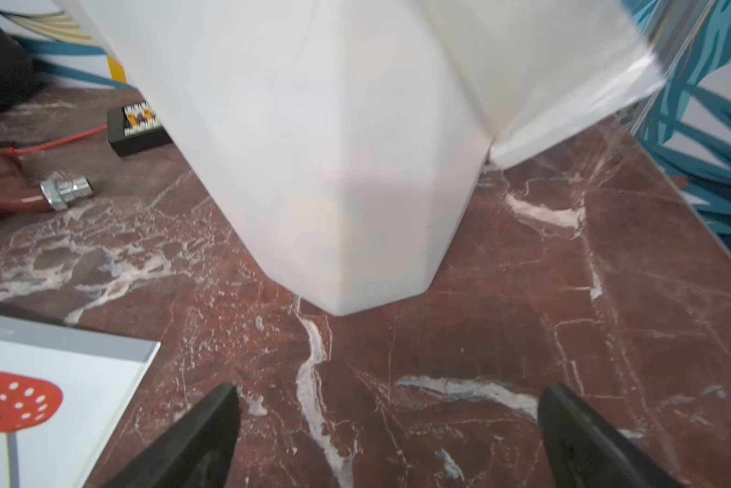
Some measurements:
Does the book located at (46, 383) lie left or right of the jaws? left
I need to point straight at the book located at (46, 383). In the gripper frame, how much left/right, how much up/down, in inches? 7.8 to the left, then 2.8 down
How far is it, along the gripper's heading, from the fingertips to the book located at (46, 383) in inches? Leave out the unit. 2.2
